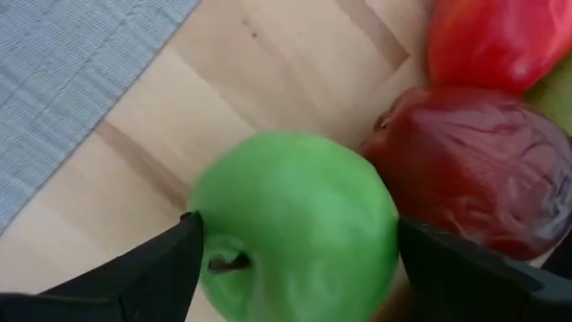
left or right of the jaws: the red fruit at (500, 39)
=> right
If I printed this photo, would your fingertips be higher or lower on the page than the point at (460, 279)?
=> higher
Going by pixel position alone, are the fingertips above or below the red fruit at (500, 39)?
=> below
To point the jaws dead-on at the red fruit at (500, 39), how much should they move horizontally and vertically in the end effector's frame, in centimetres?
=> 9.3 centimetres right and 6.4 centimetres up
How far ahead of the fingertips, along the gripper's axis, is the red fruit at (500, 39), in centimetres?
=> 5.9 centimetres
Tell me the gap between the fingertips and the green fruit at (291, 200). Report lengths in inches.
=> 0.8 inches
